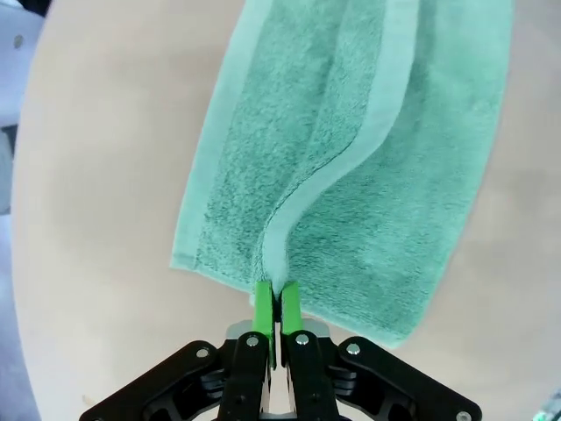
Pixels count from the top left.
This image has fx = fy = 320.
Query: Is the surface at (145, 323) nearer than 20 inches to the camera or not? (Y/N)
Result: Y
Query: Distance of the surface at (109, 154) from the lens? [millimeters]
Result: 203
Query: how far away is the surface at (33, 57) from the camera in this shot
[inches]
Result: 7.6
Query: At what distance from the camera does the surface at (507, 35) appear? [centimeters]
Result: 16.0
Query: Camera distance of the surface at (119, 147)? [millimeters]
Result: 202
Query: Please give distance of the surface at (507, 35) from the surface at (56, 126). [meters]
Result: 0.351
